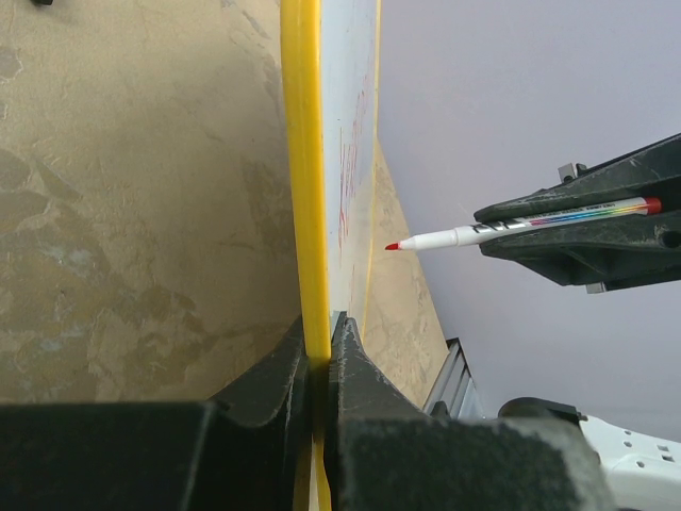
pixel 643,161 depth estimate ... 19.6 centimetres.
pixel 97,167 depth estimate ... 20.3 centimetres.
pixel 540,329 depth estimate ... 65.5 centimetres.
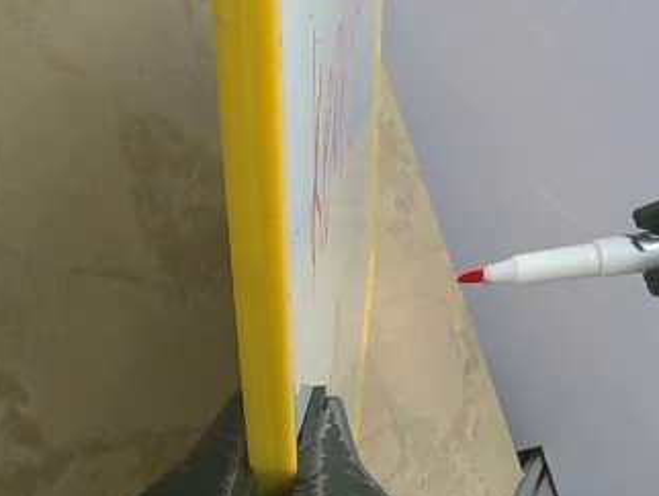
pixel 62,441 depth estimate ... 23.6 centimetres.
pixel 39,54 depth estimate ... 28.5 centimetres.
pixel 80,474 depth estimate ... 23.9 centimetres.
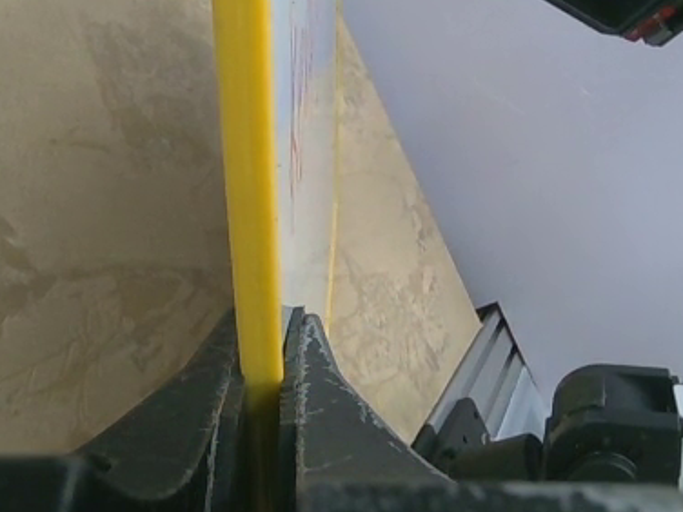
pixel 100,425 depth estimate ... 26.1 centimetres.
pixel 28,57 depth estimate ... 29.2 centimetres.
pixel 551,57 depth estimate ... 65.7 centimetres.
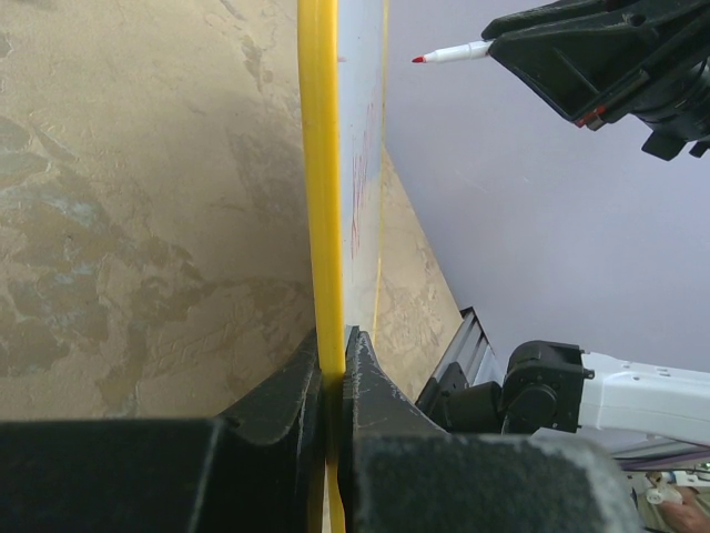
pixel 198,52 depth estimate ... 35.5 centimetres.
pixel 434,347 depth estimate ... 55.2 centimetres.
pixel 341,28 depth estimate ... 7.2 centimetres.
